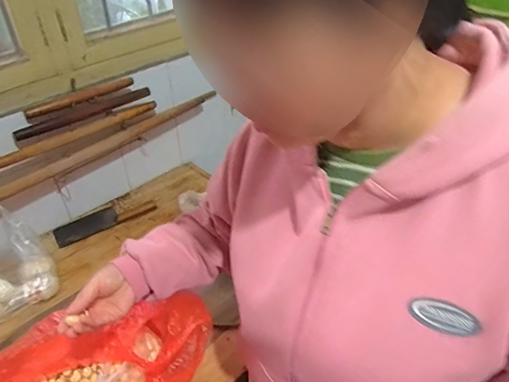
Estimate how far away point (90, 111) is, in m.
1.04
